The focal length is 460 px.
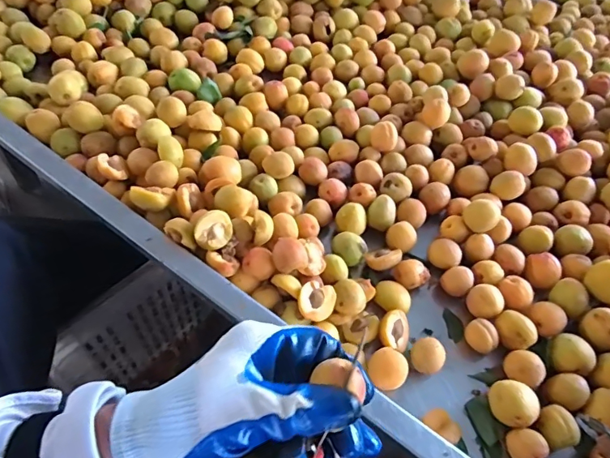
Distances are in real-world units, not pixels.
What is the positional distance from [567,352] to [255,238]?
0.345m

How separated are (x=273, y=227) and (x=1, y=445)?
0.302m

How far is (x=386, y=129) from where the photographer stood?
60.8cm

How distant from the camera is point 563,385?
45.3cm

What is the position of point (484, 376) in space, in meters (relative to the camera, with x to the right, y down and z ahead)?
(0.188, 0.154, 0.478)

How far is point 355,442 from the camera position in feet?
0.933

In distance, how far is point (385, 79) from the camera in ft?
2.401

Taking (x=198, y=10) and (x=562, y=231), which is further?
(x=198, y=10)

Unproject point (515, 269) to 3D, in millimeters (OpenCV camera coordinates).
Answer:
(244, 47, 532)

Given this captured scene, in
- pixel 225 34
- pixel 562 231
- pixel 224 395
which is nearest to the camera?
pixel 224 395

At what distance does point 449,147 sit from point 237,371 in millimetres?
481

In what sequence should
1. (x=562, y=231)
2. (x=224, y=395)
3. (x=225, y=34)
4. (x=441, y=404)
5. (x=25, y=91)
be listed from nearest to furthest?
(x=224, y=395)
(x=441, y=404)
(x=562, y=231)
(x=25, y=91)
(x=225, y=34)

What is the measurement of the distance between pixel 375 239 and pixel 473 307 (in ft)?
0.455

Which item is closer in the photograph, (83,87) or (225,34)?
(83,87)

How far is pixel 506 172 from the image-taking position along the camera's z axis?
1.949 ft

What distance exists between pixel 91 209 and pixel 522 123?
0.575 m

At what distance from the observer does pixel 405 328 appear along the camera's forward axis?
48.5 centimetres

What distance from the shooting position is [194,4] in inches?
30.73

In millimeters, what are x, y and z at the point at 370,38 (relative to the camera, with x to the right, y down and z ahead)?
(112, -327, 789)

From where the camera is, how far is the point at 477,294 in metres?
0.497

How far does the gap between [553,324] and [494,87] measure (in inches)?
14.79

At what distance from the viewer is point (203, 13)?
77.1 centimetres

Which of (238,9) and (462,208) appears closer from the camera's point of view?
(462,208)
